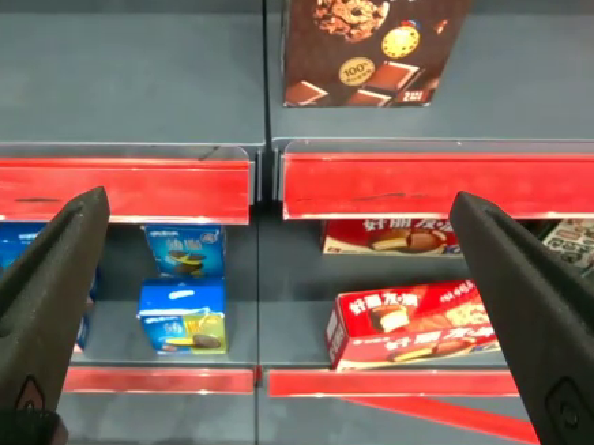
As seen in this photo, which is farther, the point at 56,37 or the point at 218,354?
the point at 218,354

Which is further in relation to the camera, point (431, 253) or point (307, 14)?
point (431, 253)

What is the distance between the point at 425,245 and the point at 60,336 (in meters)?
0.639

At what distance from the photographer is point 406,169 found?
0.261 meters

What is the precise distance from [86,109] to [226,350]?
40.6 cm

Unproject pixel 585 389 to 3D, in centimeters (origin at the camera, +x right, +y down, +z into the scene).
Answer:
(4.8, 2.8, 7.9)

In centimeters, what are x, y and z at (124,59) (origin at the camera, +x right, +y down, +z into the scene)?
(-11.9, -11.3, 29.4)

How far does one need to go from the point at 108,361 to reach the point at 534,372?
0.588 m

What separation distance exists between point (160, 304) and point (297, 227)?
0.284m

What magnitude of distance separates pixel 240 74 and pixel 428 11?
122 mm

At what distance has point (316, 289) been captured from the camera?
26.12 inches

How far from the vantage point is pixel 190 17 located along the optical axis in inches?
12.92

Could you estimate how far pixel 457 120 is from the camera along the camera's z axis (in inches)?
10.83

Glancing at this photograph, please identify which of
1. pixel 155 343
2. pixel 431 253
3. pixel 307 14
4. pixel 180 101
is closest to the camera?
pixel 307 14

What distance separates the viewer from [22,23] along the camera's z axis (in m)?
0.313

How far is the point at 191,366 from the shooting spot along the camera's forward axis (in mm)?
583

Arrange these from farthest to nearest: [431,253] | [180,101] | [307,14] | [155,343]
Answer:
1. [431,253]
2. [155,343]
3. [180,101]
4. [307,14]

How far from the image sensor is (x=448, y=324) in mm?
533

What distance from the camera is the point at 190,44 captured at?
309 millimetres

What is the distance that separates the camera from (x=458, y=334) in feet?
1.808

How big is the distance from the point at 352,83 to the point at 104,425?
29.32 inches

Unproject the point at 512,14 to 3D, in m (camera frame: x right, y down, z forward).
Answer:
(0.163, -0.159, 0.352)
